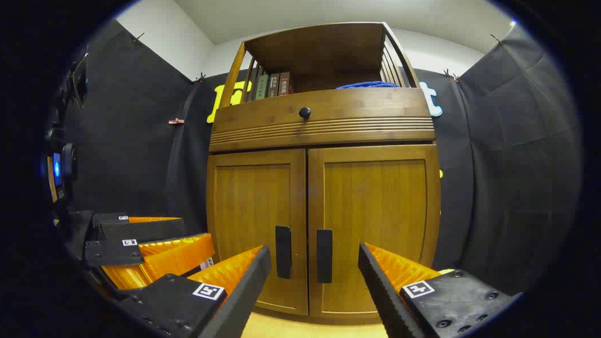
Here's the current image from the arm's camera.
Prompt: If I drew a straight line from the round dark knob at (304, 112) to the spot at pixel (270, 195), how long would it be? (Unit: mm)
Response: About 215mm.

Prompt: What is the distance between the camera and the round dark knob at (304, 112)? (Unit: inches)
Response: About 14.6in.

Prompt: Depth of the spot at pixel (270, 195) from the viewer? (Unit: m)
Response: About 0.390m.

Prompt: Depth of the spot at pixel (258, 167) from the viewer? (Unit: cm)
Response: About 40.3cm.

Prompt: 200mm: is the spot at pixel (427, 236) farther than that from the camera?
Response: Yes.

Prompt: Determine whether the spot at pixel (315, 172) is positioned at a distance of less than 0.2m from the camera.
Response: No.

